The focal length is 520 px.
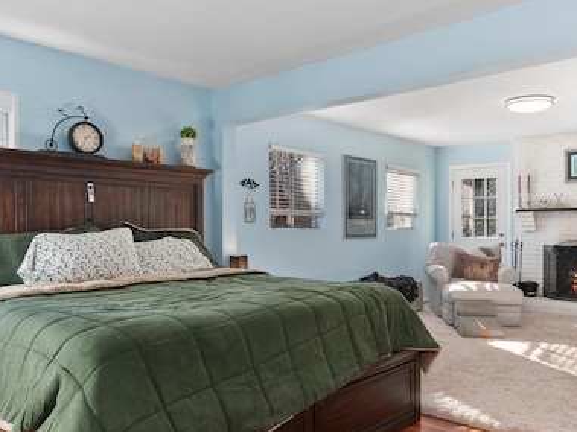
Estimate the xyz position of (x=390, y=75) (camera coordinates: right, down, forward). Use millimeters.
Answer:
(727, -1001, 3707)

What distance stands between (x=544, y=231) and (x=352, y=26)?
195 inches

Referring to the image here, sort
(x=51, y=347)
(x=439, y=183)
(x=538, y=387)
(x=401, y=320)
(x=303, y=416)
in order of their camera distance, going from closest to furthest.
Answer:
1. (x=51, y=347)
2. (x=303, y=416)
3. (x=401, y=320)
4. (x=538, y=387)
5. (x=439, y=183)

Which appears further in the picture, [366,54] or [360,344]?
[366,54]

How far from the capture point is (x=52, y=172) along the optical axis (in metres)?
3.71

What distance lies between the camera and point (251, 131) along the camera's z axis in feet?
17.3

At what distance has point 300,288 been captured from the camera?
2.85 meters

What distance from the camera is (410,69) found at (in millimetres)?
3582

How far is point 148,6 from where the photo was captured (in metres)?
3.14

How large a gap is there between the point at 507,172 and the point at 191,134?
504 cm

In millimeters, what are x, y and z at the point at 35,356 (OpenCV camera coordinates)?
(-888, 496, 1866)

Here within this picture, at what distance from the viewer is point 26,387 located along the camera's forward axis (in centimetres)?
184

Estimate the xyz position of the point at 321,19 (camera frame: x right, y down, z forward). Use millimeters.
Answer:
(212, -1237, 3286)

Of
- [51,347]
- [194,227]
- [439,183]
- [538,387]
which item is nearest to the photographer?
[51,347]

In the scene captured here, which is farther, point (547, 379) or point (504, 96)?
point (504, 96)

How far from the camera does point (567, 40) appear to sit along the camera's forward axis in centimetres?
288

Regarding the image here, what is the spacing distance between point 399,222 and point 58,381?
20.4 ft

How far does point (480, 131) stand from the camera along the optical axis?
269 inches

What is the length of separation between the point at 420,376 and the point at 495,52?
2.14 metres

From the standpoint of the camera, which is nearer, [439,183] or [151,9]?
[151,9]

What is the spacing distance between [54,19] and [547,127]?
18.6 ft

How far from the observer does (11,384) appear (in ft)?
6.34

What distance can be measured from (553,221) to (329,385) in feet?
18.8
